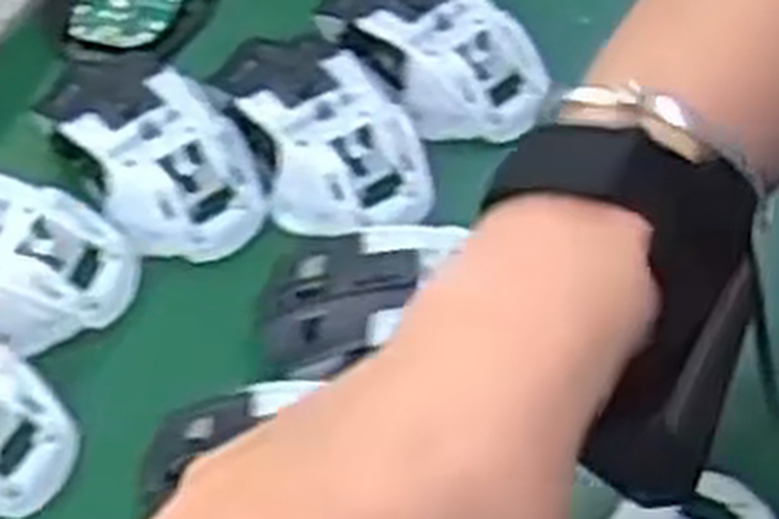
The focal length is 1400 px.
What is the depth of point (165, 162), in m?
0.56
